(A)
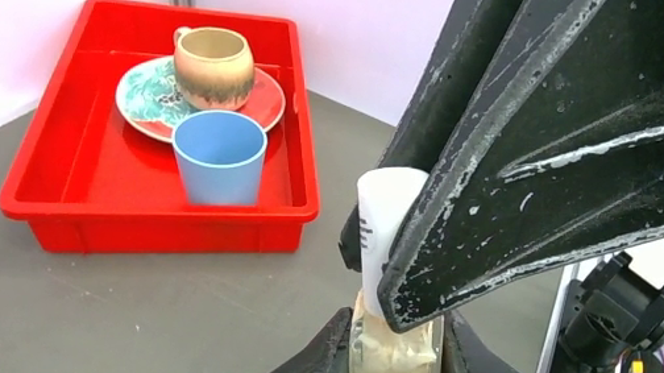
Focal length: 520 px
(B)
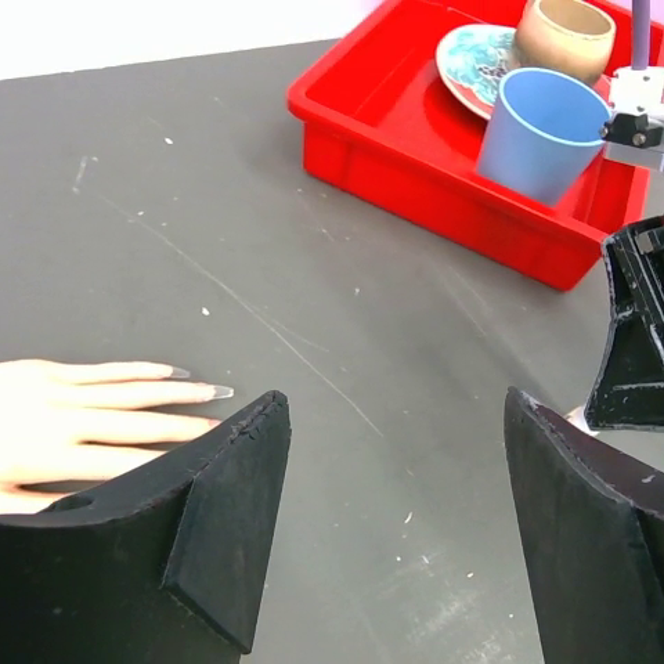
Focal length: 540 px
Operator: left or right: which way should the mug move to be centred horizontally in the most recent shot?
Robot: Left
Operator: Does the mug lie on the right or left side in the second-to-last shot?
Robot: Left
